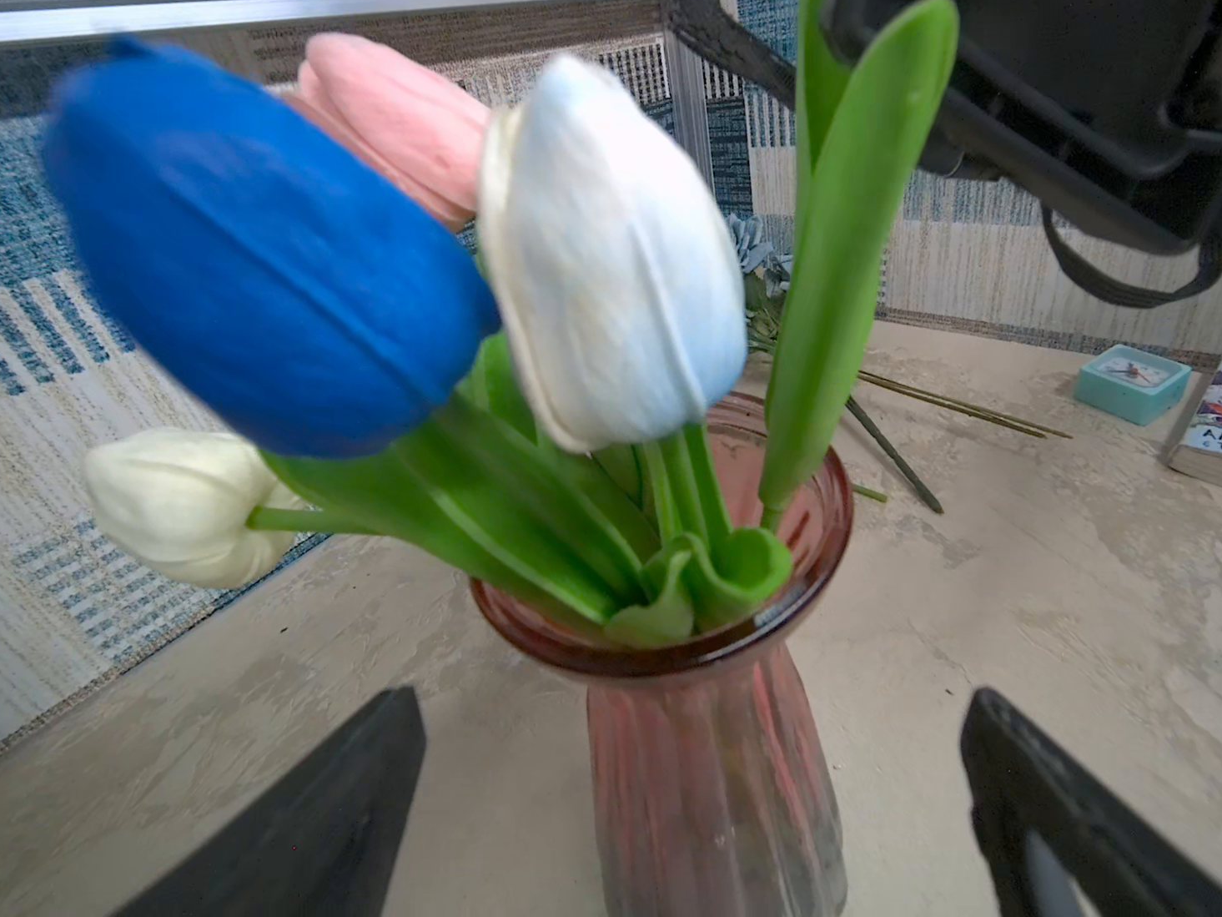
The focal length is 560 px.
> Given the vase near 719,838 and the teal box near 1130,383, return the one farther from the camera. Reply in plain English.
I think the teal box.
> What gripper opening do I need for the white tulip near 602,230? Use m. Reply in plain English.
That'd be about 0.027 meters.
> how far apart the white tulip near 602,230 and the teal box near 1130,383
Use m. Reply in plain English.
Estimated: 0.572 meters.
